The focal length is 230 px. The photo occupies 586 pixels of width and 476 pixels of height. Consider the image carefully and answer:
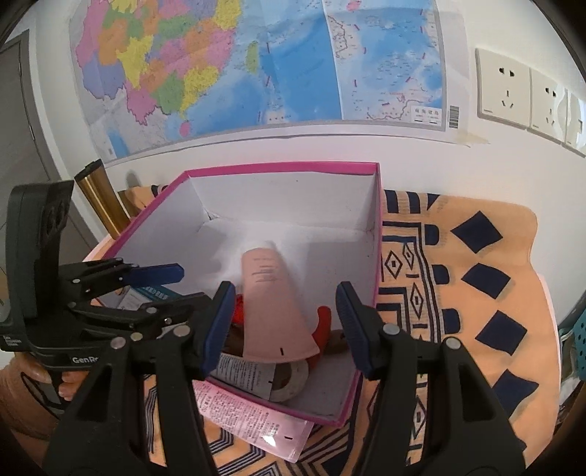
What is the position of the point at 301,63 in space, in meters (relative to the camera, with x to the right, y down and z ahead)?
(0.022, -0.201, 0.218)

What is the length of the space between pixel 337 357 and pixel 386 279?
0.111 metres

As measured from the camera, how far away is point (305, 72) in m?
0.225

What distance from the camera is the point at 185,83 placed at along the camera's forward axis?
0.288 m

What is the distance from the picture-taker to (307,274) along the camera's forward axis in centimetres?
26.8

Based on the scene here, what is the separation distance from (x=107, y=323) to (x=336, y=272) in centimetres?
23.5

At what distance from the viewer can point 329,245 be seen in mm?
291

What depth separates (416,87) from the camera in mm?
183

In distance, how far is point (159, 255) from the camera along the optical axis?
0.981 feet

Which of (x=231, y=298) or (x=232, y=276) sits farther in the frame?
(x=232, y=276)

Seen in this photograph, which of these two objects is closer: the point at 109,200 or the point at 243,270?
the point at 243,270

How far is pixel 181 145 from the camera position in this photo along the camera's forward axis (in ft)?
1.252

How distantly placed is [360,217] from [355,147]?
0.091 meters

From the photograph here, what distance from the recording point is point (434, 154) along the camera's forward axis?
223mm

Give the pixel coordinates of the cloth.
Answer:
(476,278)

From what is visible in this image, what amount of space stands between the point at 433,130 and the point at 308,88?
0.530 feet

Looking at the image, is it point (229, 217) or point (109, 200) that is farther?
point (109, 200)

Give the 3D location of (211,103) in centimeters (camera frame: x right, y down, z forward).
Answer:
(-11.3, -19.7, 30.0)
